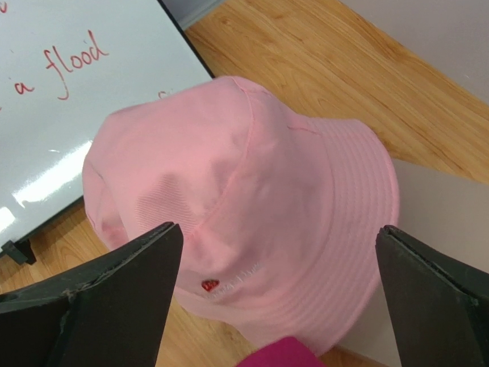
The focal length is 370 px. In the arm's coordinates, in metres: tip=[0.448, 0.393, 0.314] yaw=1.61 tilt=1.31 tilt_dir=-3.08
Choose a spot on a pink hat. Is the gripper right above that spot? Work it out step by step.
Pink hat: at (272, 181)
Going straight down, the gripper lands at: (295, 285)
Error right in the image ≈ -0.009 m
Error up in the image ≈ 0.050 m
Image right, in the arm's axes = (cos(yaw), sin(yaw)) = (cos(1.61), sin(1.61)) = (-0.039, 0.999)
Image up, in the arm's axes = (-sin(yaw), cos(yaw)) = (-0.999, -0.039)
Move = error right × image right + error up × image up = -0.009 × (-0.039, 0.999) + 0.050 × (-0.999, -0.039) = (-0.050, -0.011) m
Target = tip + move = (0.448, 0.393) + (-0.050, -0.011) = (0.398, 0.382) m
Length of the move = √((-0.050)² + (-0.011)²) = 0.051 m
Lined up (within 0.02 m)? 0.051 ≥ 0.02, so no
